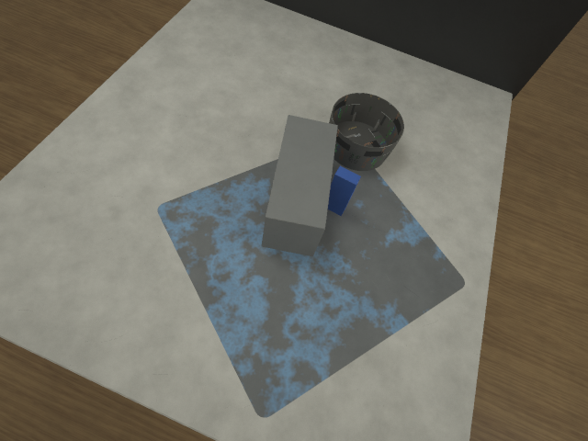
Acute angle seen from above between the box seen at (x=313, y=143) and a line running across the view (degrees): 81
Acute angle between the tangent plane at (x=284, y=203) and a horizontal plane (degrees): 0
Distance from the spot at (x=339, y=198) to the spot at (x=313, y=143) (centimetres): 11
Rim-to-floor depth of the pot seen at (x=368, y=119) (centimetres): 8
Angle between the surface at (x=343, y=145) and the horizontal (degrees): 87
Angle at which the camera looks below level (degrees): 60
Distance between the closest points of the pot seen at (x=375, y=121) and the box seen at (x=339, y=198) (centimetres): 9
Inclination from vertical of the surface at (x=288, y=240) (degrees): 0
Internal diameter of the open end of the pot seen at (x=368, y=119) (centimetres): 15
